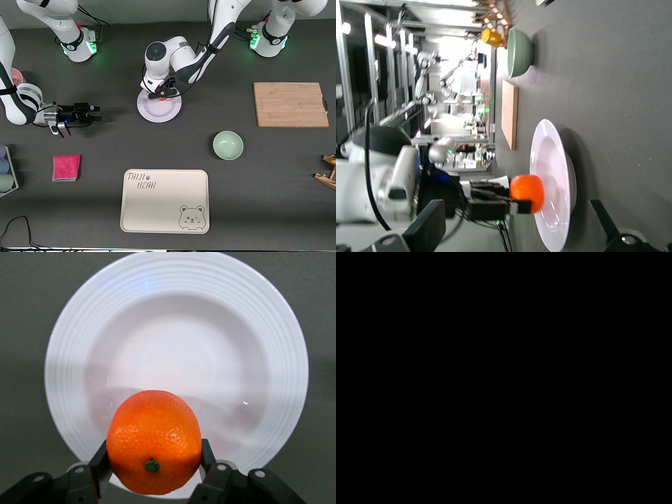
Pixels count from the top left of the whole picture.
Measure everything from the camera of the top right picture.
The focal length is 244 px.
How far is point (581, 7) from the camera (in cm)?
36.5
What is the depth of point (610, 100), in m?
0.286
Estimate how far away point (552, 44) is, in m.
0.494
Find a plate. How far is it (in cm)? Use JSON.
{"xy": [554, 190], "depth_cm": 44.6}
